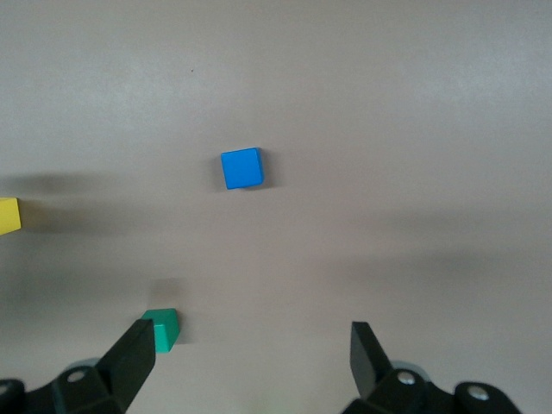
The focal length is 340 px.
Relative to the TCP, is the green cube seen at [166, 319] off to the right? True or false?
False.
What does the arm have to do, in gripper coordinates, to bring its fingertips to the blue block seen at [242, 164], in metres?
0.034 metres to the left, then 0.085 metres up, then 0.294 metres forward.
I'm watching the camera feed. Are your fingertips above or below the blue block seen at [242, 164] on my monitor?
Below.
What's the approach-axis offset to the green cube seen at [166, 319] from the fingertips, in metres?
~0.342 metres.
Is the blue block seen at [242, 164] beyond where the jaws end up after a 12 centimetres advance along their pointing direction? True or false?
True.
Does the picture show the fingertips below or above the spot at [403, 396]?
Above.
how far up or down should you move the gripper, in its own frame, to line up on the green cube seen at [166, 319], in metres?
0.155 metres down.
